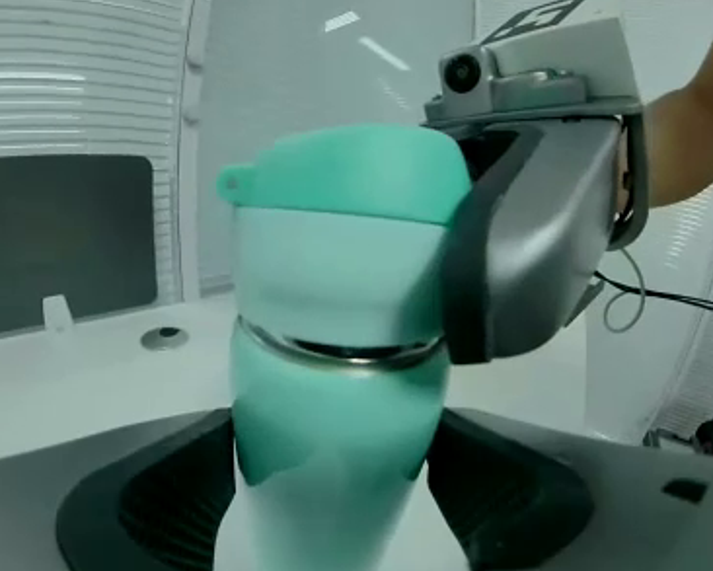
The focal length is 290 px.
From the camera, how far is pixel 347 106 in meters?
0.68

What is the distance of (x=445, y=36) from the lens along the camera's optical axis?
3.087 ft

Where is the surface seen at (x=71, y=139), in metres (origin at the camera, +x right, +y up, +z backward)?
(-0.415, 0.211, -0.289)

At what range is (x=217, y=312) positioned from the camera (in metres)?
0.48

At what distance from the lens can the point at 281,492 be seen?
7.2 cm

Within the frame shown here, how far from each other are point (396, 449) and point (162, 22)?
2.044ft

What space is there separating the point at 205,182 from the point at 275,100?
231 millimetres

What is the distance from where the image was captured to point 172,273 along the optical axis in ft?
1.56

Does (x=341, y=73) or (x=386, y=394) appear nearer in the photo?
(x=386, y=394)

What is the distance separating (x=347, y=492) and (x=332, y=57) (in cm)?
80.3

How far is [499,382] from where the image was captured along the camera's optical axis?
377 mm

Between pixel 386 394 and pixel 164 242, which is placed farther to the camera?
pixel 164 242

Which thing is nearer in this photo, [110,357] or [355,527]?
[355,527]

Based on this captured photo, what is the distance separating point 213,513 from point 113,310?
0.47 metres

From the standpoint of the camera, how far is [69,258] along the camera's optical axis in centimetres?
31.2

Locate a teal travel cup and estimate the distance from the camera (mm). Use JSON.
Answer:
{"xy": [322, 418], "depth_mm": 60}

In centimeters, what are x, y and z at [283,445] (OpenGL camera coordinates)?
(-1.7, -3.9, -6.5)

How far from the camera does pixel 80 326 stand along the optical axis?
1.129 feet
